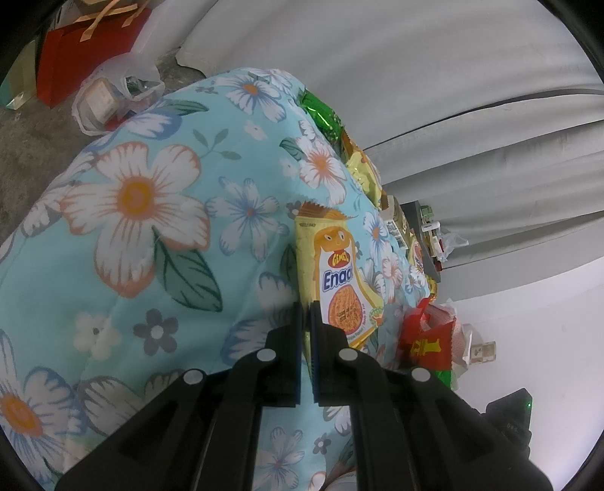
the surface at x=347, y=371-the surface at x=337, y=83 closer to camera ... surface at x=347, y=371
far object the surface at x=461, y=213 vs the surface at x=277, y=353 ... surface at x=461, y=213
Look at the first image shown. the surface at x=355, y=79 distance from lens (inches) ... 28.1
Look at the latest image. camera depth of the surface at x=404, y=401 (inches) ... 2.4
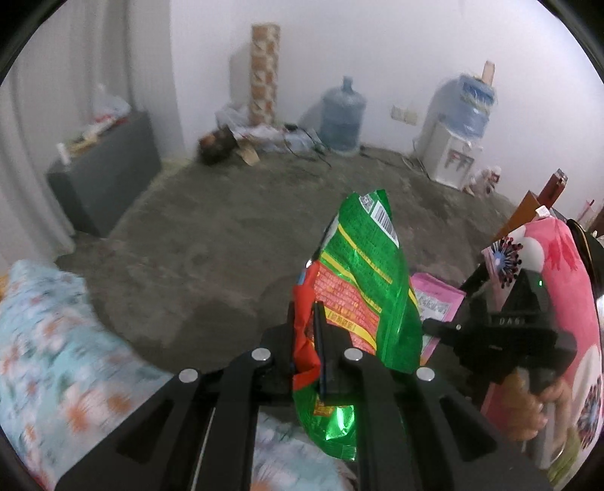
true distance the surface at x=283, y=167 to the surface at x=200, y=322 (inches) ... 35.0
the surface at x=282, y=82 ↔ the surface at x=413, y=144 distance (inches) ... 38.7
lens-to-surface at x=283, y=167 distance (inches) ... 46.7
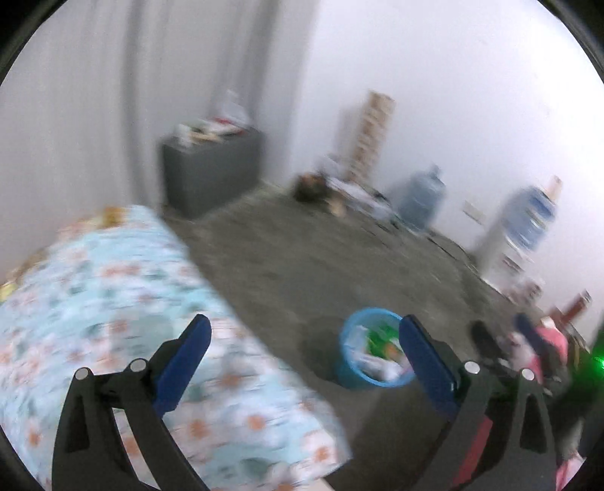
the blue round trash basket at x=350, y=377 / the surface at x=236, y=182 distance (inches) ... 47.0
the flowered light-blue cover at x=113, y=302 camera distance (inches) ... 10.0
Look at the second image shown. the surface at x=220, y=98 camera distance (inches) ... 49.9
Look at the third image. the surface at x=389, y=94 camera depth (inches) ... 50.3
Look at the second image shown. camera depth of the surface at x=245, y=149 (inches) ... 47.7
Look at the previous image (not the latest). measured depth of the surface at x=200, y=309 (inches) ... 26.3
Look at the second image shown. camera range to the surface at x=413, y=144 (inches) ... 53.6
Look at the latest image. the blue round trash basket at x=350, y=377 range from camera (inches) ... 23.4
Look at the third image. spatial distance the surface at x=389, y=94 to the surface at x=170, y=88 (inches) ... 55.6
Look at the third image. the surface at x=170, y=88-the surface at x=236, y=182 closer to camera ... surface at x=170, y=88
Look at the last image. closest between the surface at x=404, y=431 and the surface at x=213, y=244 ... surface at x=404, y=431
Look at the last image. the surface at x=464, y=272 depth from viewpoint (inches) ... 50.2
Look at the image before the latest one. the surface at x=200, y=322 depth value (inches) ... 25.2
